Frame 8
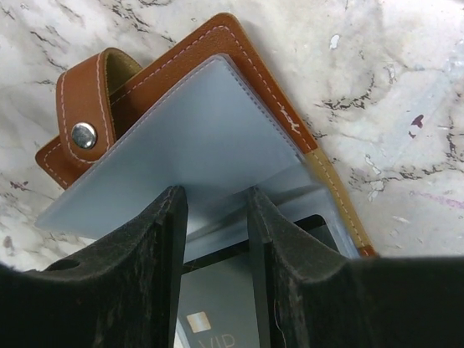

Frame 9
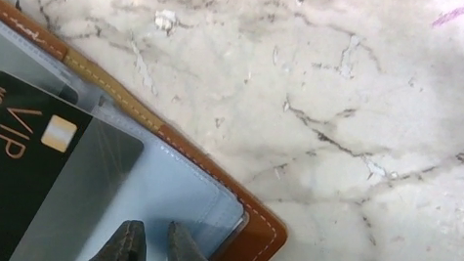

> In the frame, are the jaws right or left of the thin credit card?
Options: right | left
right
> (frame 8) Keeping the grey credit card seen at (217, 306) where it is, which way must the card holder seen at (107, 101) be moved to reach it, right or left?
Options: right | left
right
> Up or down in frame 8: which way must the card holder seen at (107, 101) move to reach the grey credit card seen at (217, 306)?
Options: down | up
down
